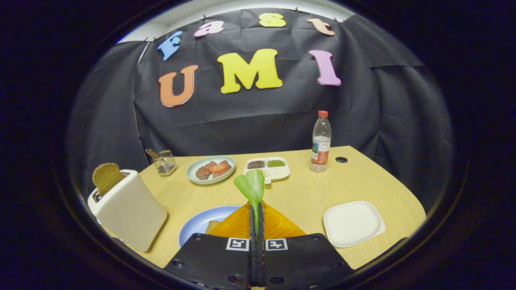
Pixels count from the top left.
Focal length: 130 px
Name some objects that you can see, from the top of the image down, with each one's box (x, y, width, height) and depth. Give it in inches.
yellow foam letter: [217, 49, 66, 44]; 23.4 in
orange foam letter: [158, 65, 40, 42]; 24.6 in
plastic water bottle: [310, 111, 21, 61]; 15.1 in
white divided tray: [244, 157, 46, 27]; 16.9 in
cooked meat piece: [196, 161, 20, 19]; 18.1 in
blue plate: [178, 206, 62, 41]; 8.6 in

